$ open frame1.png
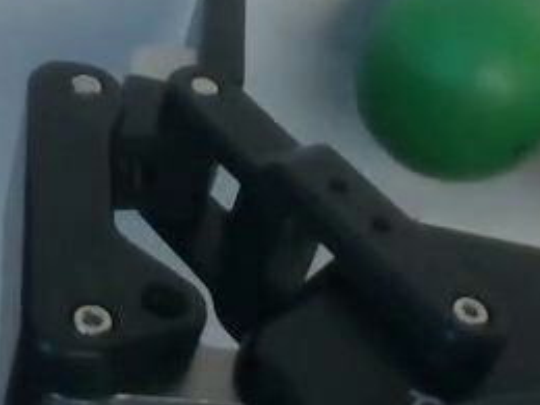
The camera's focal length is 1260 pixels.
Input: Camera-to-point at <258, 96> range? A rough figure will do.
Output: 11 inches
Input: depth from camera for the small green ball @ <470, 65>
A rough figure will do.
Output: 9 inches
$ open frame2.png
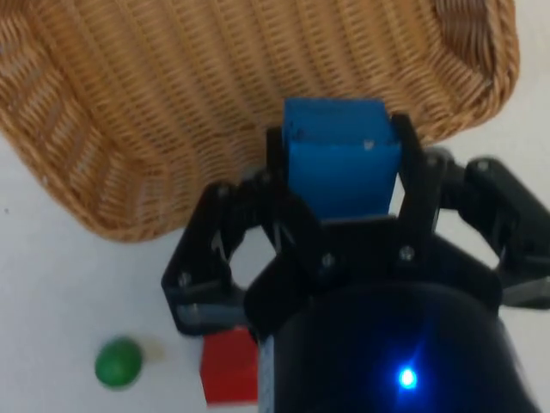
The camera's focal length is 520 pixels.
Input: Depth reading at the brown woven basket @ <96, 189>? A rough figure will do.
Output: 14 inches
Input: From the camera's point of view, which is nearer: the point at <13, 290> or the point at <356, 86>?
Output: The point at <356, 86>
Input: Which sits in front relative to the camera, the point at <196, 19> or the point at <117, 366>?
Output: The point at <196, 19>
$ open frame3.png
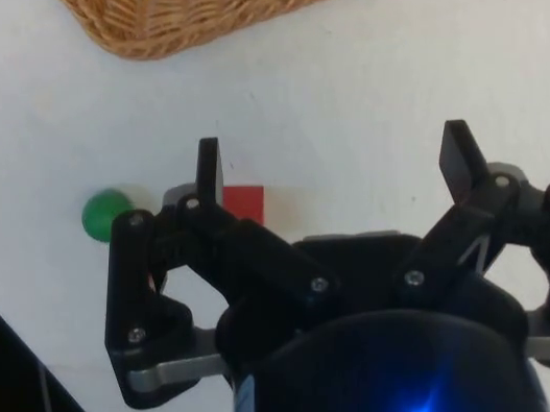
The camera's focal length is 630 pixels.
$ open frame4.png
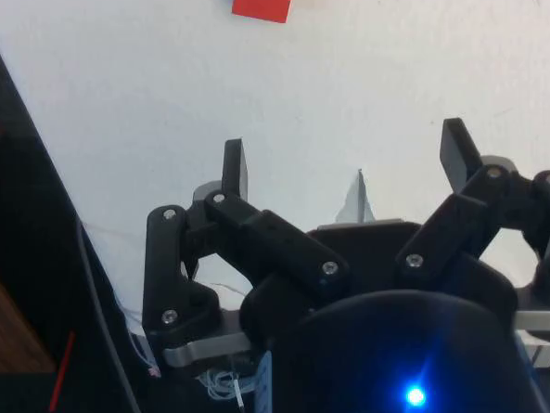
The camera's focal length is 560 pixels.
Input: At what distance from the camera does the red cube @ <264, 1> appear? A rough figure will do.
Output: 20 inches
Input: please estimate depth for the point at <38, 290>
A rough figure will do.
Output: 51 inches
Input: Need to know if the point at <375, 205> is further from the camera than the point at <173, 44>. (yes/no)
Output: Yes
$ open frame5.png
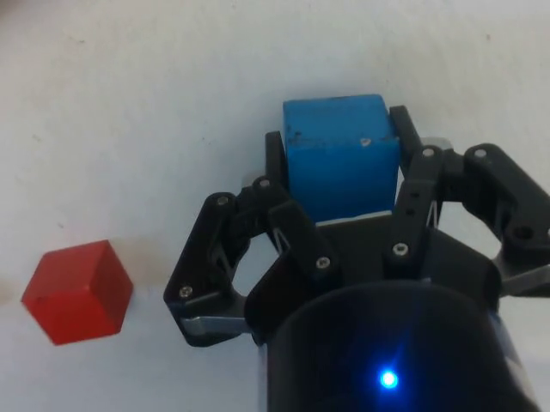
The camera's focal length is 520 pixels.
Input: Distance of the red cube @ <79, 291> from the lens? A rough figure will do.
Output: 13 inches
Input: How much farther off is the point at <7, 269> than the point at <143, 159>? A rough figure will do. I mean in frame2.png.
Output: 3 inches
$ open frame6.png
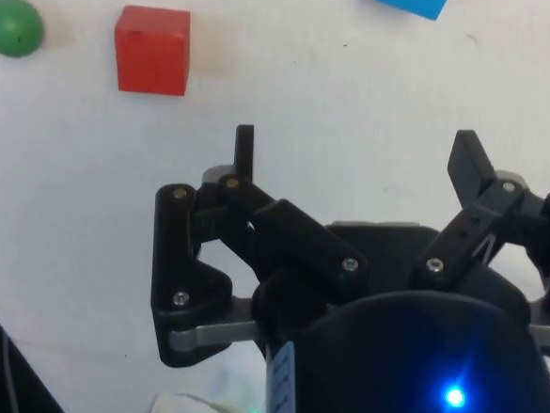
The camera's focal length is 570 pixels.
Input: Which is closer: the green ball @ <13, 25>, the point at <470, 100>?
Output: The green ball @ <13, 25>
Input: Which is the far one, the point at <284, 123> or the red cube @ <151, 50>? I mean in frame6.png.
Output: The point at <284, 123>
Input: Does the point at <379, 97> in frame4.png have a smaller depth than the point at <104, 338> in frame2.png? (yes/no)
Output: No
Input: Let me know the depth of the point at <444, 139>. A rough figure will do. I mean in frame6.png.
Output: 21 inches
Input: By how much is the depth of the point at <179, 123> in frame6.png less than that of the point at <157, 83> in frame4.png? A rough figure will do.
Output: 4 inches
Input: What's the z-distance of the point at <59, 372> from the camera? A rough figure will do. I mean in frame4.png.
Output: 45 inches
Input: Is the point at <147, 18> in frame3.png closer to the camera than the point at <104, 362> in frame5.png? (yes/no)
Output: Yes
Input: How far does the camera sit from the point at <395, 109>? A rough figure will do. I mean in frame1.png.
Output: 9 inches
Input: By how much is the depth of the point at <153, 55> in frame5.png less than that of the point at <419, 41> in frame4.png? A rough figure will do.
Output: 11 inches
